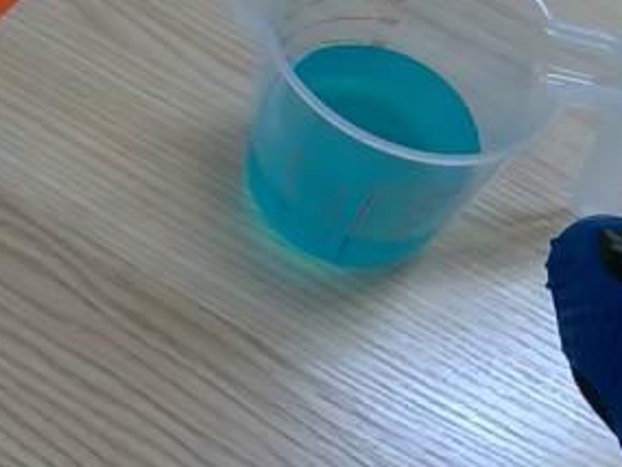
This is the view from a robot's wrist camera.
| the point at <400, 110> z distance from camera (m) | 0.307 |
| real distance the point at <400, 110> to the point at <188, 411> (m) | 0.128 |
| the point at <132, 234> depth estimate (m) | 0.299 |
| line length the point at <132, 234> to the point at <160, 332> (m) | 0.038 |
